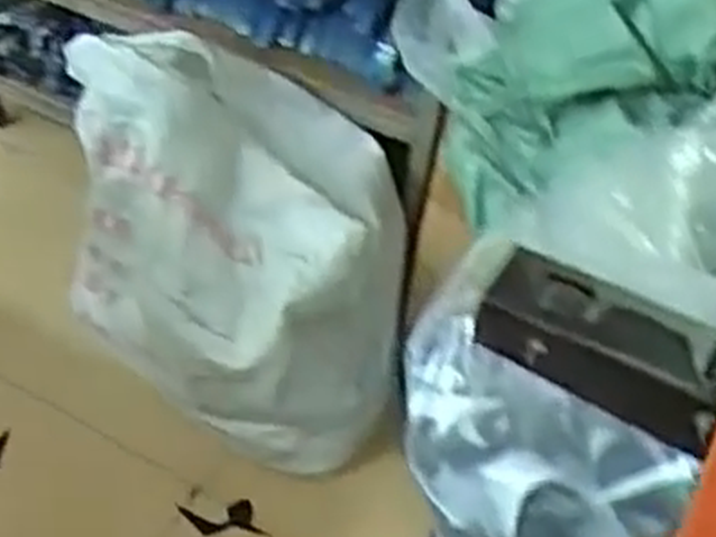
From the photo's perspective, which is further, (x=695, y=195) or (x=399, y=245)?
(x=399, y=245)

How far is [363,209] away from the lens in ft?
5.681

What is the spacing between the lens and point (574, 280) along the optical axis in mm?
763

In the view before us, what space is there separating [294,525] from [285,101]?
662 millimetres

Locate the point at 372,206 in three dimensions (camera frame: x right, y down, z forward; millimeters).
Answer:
(22, -96, 1739)

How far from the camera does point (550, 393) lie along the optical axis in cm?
100.8

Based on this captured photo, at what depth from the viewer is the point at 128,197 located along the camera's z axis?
5.331 ft

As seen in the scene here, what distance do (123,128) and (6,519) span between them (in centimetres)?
61.0

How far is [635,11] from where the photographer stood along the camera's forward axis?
4.339ft

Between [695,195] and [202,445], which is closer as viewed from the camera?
[695,195]

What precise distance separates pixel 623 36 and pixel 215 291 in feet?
2.193

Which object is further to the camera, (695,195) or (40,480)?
(40,480)

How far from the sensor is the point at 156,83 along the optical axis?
1656mm

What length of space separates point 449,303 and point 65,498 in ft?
2.873

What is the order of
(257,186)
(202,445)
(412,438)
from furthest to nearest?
1. (202,445)
2. (257,186)
3. (412,438)

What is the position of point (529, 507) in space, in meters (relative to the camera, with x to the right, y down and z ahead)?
(0.145, 0.202, 0.958)

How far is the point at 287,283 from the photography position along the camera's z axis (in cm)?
162.2

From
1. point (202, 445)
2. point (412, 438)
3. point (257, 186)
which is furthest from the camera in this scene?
point (202, 445)

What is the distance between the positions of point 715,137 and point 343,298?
71.1cm

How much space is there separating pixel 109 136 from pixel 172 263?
206 mm

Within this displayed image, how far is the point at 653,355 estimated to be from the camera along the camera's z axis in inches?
28.98

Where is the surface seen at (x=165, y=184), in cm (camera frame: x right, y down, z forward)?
(-27.4, -11.9, 158.7)

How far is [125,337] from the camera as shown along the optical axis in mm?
1749
